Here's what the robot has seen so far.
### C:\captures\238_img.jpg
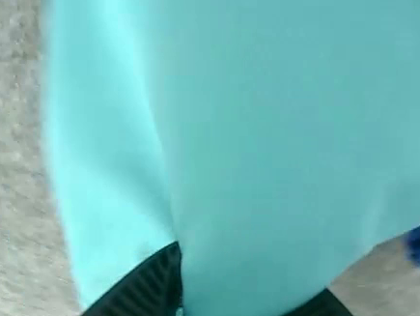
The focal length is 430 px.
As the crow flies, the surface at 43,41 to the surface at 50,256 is 4.1in.
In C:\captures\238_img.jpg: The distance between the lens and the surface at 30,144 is 7.5in.
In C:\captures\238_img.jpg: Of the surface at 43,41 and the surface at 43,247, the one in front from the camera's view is the surface at 43,41.
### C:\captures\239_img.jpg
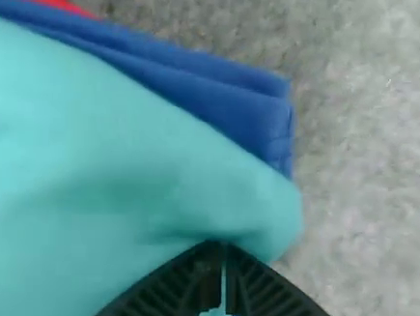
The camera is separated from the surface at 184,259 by 4.7in.
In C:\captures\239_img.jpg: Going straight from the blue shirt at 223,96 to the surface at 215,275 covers 2.2in.
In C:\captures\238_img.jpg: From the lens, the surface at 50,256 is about 8.6in away.
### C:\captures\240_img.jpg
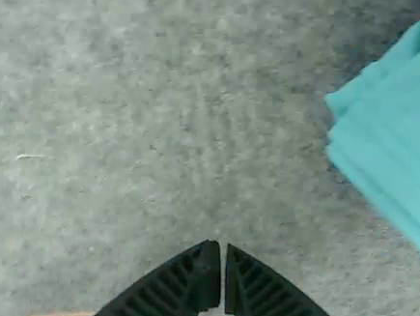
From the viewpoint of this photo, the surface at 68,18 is 8.2in away.
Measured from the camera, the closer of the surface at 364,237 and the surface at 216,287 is the surface at 216,287.
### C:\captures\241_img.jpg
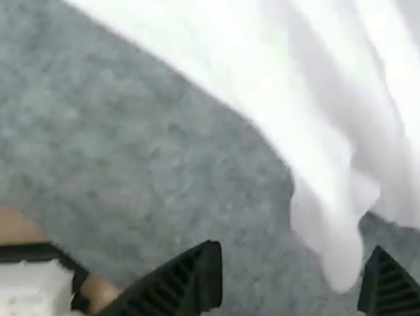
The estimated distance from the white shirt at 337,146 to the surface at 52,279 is 4.7in.
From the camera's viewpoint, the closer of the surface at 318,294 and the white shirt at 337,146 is the white shirt at 337,146.
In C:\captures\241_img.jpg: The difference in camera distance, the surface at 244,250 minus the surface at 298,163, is 1.0in.
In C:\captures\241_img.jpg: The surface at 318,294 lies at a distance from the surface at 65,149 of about 3.9in.
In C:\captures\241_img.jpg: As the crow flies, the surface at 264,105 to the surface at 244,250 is 2.2in.
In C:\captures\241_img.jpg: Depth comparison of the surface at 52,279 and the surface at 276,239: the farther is the surface at 52,279.
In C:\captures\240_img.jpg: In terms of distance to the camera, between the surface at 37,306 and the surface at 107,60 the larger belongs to the surface at 37,306.
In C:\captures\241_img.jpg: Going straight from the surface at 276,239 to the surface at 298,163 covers 1.3in.
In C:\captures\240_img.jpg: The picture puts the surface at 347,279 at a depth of 9.3in.
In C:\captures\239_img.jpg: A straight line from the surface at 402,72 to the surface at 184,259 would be 5.2in long.
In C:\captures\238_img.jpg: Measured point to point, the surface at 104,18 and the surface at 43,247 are 4.7in apart.
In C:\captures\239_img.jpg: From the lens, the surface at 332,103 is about 7.2in away.
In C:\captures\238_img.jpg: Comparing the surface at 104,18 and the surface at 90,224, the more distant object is the surface at 90,224.
